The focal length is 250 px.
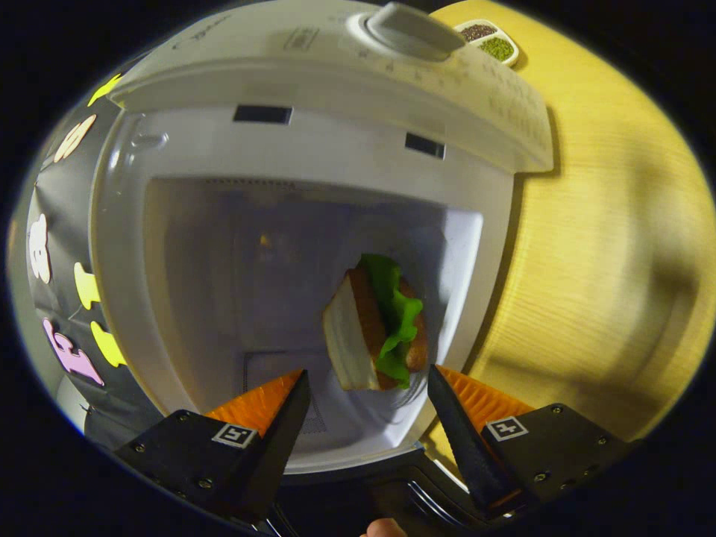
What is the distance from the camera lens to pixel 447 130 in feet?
0.286

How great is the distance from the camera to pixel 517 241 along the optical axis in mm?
152

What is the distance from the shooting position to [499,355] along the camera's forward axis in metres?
0.162

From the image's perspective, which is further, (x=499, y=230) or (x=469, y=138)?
(x=499, y=230)

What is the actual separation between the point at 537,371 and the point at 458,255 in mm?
122

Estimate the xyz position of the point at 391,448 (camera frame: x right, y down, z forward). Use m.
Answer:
(0.036, 0.221, 0.185)

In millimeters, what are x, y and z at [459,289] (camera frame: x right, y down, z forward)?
(69, 16, 150)

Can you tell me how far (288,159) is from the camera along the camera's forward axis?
0.264ft

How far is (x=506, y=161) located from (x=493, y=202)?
0.032 metres

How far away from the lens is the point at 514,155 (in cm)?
9.9

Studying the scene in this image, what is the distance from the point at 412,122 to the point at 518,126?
0.057 meters

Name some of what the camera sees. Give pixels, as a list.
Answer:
- control knob [413,30]
- table [600,246]

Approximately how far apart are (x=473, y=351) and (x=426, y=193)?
0.549ft

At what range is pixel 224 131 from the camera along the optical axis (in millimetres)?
66

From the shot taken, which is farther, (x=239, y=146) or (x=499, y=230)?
(x=499, y=230)

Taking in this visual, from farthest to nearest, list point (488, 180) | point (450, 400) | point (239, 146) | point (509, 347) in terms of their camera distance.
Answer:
point (509, 347) → point (488, 180) → point (450, 400) → point (239, 146)

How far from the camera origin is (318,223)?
1.012 feet

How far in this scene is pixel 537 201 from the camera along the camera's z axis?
5.16 inches
